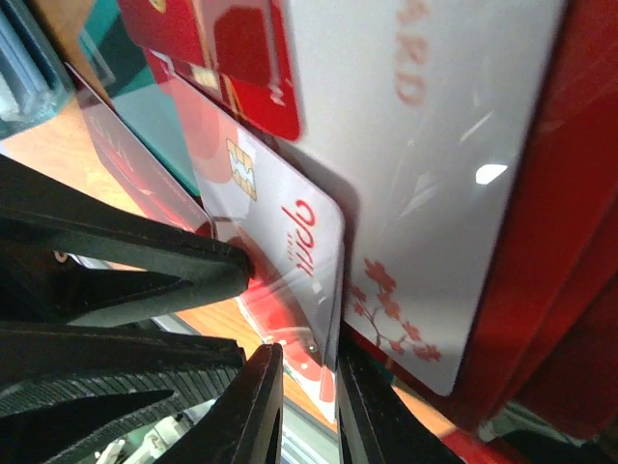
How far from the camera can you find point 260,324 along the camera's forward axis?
0.386 ft

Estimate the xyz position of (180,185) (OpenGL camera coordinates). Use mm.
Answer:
(-37, 13, -113)

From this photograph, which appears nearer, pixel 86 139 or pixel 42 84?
pixel 42 84

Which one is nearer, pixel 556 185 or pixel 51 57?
pixel 556 185

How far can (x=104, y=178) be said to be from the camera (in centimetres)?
18.5

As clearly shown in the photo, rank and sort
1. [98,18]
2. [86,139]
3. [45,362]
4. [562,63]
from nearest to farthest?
[562,63] < [45,362] < [98,18] < [86,139]

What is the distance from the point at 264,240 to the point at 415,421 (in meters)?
0.045

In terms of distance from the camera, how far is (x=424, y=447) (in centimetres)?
5.2

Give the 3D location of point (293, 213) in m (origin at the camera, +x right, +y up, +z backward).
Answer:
(-0.002, 0.003, -0.066)

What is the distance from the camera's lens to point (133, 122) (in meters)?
0.113

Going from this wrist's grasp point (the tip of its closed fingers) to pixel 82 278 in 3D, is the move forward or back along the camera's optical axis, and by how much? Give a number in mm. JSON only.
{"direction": "forward", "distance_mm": 26}

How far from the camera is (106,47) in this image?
9.9 cm

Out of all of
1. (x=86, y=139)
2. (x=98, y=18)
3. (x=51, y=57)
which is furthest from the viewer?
(x=86, y=139)

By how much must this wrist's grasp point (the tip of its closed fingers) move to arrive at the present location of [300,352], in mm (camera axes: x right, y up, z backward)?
(-2, 1, -6)

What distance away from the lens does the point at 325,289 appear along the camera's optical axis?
0.236ft

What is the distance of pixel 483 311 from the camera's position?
0.158 ft

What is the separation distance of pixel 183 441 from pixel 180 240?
0.165 ft

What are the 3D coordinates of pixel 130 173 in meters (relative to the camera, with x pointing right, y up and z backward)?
(-0.068, 0.022, -0.146)

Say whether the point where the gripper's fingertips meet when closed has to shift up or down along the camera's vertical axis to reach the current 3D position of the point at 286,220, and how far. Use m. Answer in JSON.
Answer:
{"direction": "up", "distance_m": 0.035}

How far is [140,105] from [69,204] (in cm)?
3.3

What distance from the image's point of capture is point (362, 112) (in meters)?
0.045

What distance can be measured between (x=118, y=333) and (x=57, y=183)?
4.1cm

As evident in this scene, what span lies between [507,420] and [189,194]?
0.093 meters

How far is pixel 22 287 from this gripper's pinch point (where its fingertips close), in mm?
80

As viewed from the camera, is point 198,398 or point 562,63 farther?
point 198,398

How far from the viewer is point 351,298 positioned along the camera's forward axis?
7.0cm

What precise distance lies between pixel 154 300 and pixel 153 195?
4.7 centimetres
